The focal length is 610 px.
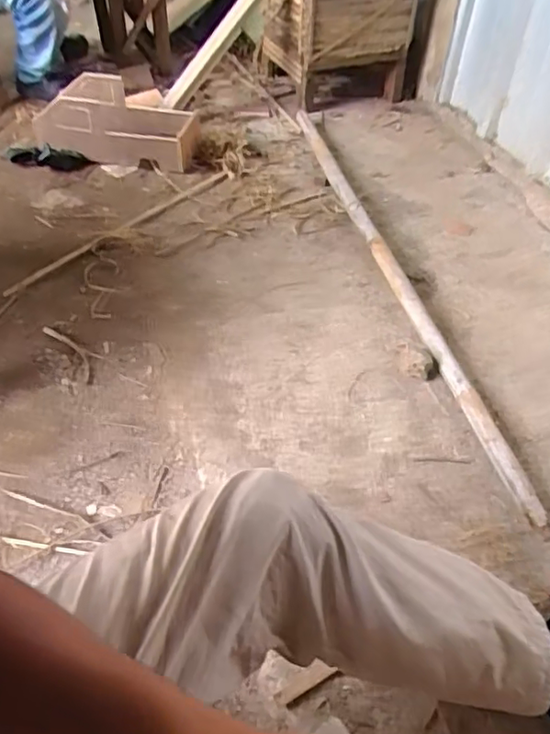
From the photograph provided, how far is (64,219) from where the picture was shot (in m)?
1.439

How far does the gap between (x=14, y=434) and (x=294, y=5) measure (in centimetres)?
148.4

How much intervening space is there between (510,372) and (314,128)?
104.9 centimetres

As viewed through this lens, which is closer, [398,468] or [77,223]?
[398,468]

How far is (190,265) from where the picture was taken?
1.335 m

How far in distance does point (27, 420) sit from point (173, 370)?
0.866 ft

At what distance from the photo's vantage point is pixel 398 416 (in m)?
1.049

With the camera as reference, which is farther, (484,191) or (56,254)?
(484,191)

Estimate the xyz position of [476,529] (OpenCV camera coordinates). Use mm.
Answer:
(298, 241, 898)

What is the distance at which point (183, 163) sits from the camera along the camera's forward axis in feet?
5.423

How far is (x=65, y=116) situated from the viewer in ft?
5.196

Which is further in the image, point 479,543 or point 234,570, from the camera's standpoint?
point 479,543

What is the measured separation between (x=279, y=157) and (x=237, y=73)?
2.046ft

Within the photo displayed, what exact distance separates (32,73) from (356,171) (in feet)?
3.315

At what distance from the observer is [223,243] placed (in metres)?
1.399

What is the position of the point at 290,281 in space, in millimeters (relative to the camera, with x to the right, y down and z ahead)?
(34, -181, 1313)

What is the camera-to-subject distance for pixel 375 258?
1370 mm

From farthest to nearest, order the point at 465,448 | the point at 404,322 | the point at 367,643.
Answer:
1. the point at 404,322
2. the point at 465,448
3. the point at 367,643

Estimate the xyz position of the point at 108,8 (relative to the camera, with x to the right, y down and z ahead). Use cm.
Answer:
(-54.7, -117.9, 206.5)

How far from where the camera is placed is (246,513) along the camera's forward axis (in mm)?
558

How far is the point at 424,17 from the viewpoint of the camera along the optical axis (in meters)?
1.887

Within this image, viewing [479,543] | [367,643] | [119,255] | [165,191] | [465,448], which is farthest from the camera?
[165,191]

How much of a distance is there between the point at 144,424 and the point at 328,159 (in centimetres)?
98.8
